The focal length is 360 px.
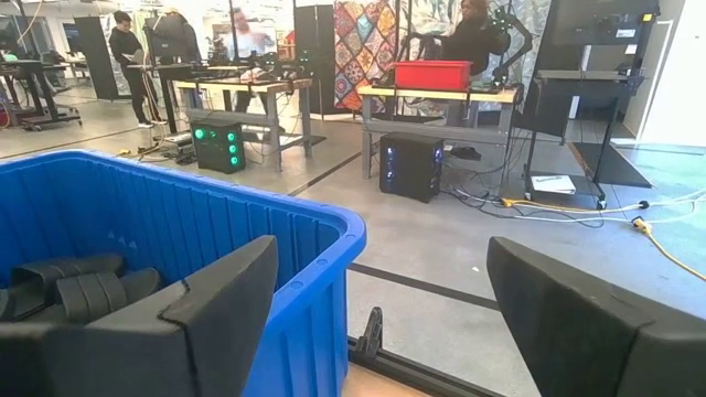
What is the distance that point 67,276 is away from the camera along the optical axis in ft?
1.64

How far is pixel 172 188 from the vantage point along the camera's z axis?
45.4 cm

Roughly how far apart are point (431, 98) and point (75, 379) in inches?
113.20

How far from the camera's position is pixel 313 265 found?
0.869 feet

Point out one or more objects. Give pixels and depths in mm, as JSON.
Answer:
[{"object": "bin", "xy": [166, 221], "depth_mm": 483}]

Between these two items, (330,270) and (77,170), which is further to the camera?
(77,170)

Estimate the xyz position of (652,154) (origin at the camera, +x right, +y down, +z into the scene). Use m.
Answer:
(3.335, -0.470, 3.893)

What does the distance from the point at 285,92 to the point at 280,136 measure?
0.43 meters

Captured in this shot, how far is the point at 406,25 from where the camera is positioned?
15.991 feet

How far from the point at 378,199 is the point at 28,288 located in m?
2.57

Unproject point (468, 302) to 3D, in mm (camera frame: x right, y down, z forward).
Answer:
(589, 532, 1790)

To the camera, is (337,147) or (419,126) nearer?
(419,126)

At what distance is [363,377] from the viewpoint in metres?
0.40

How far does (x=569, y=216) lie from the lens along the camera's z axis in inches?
103.39

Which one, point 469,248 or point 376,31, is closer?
point 469,248

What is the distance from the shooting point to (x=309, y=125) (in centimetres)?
393.6

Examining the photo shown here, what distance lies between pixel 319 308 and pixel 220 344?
22.6cm

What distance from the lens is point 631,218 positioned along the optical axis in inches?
101.05
